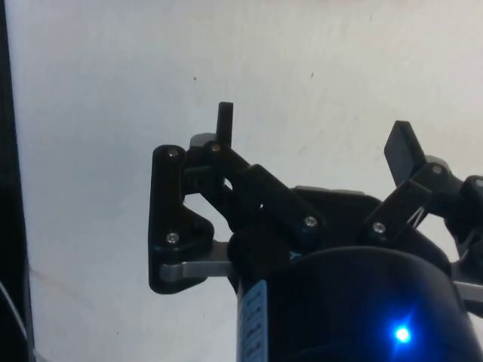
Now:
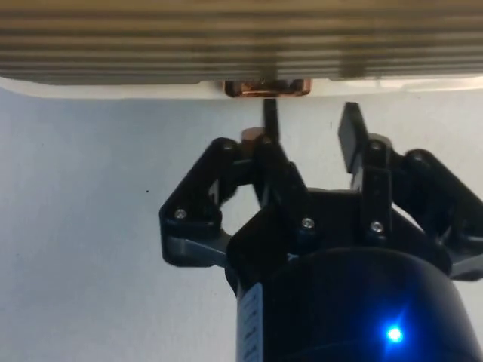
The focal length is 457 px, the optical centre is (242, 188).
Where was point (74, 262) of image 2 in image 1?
[127, 145]
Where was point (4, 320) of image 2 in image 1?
[62, 196]
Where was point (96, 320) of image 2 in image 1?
[144, 200]
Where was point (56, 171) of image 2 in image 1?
[113, 57]
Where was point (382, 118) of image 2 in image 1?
[419, 14]
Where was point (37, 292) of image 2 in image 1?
[93, 171]
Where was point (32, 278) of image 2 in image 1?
[89, 158]
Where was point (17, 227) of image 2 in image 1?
[77, 109]
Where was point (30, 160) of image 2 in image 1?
[91, 45]
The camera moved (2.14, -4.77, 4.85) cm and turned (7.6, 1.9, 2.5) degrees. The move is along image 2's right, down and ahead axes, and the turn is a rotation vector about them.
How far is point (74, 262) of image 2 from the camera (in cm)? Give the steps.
In image 1: (127, 145)
Lens distortion: small
Without the rotation = (127, 145) rotated by (-7.6, -1.9, -2.5) degrees = (111, 211)
Disparity in y = 211 − 262 = -51 px
Pixels from centre = 211 − 188 = 23 px
Depth = (focal length × move down − pixels from centre × move ahead) / disparity = (457 × (-4.77) − 23 × 4.85) / (-51) = (-2179.89 − 111.55) / (-51) = -2291.44 / (-51) = 44.9 cm
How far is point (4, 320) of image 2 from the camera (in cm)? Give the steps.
In image 1: (62, 196)
Lens distortion: small
Without the rotation = (62, 196) rotated by (-7.6, -1.9, -2.5) degrees = (44, 266)
Disparity in y = 266 − 320 = -54 px
Pixels from centre = 266 − 188 = 78 px
Depth = (focal length × move down − pixels from centre × move ahead) / disparity = (457 × (-4.77) − 78 × 4.85) / (-54) = (-2179.89 − 378.3) / (-54) = -2558.19 / (-54) = 47.4 cm
